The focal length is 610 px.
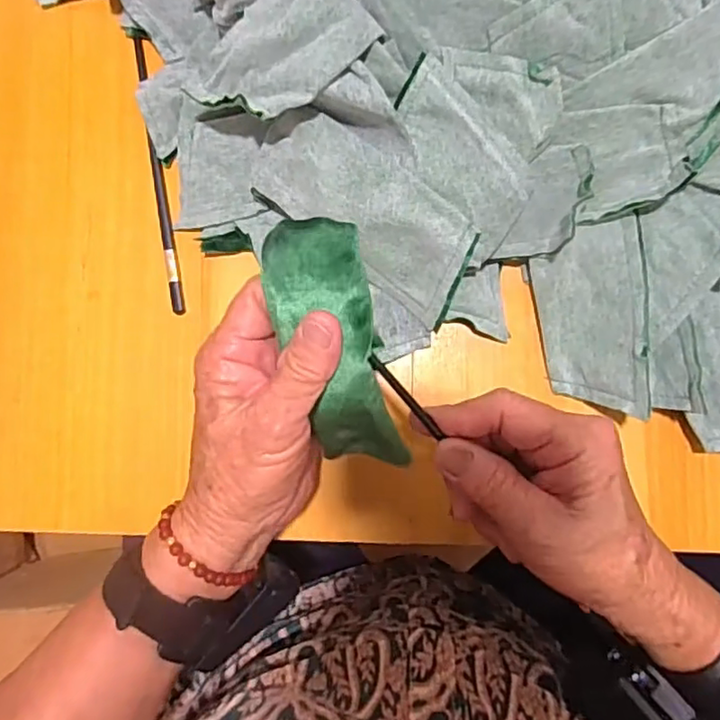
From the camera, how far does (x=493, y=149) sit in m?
0.320

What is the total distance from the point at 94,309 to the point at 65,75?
0.158m

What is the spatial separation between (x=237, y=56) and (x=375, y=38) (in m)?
0.073

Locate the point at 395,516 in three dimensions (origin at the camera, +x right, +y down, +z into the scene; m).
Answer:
(0.022, 0.096, 0.379)

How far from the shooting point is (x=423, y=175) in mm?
330

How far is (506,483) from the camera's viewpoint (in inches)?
11.38

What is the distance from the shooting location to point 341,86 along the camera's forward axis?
12.45 inches

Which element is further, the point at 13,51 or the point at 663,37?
the point at 13,51

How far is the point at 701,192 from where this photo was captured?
0.350 metres

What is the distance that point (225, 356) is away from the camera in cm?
28.5

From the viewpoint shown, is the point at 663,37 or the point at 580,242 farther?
the point at 580,242

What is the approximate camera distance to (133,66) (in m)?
0.388

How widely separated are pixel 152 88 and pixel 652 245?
1.022ft

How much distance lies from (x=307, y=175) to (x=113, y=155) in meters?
0.143

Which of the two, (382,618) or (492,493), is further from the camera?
(382,618)

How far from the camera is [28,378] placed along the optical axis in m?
0.384

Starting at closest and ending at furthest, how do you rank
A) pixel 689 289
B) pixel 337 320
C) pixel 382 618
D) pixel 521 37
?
pixel 337 320
pixel 521 37
pixel 689 289
pixel 382 618

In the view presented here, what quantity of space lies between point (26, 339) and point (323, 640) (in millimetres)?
263

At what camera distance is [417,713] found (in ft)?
0.995

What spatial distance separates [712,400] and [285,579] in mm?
262

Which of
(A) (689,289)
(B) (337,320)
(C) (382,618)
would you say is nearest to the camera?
(B) (337,320)

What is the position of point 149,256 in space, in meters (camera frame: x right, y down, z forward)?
(-0.135, -0.066, 0.382)

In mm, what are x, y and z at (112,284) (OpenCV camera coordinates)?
(-161, -49, 385)
